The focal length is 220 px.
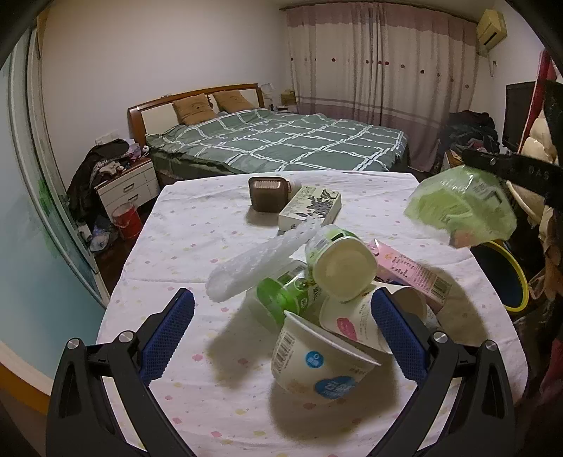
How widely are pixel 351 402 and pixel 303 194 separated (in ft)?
1.105

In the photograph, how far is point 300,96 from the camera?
118.90 inches

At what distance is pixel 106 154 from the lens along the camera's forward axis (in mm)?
1312

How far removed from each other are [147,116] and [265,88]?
1.895 metres

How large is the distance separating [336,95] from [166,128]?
2.414 m

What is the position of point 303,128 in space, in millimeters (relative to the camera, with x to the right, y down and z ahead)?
(219, -935, 1798)

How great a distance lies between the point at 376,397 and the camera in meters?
0.148

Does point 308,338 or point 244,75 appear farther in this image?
point 244,75

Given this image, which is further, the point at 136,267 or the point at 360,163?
the point at 360,163

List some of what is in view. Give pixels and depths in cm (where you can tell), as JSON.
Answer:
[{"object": "cream-lidded tub", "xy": [343, 267], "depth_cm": 16.5}, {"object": "green-capped bottle", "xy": [285, 295], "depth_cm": 20.4}, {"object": "printed carton", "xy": [309, 207], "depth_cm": 35.8}, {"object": "brown box", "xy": [267, 193], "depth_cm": 36.9}, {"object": "paper cup", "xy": [352, 320], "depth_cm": 15.8}, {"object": "clear plastic tray", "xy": [260, 260]}]

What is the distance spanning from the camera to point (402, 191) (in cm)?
44.4

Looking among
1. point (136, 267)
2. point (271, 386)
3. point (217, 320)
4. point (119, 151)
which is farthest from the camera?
point (119, 151)

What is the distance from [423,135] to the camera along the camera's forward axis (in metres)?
2.245

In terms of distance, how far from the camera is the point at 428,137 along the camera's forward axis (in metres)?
2.205

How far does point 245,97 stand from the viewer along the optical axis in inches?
101.18

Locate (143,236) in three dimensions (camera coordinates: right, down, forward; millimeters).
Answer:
(-266, 9, 363)

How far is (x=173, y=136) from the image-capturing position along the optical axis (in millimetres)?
1781

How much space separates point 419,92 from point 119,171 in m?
3.557
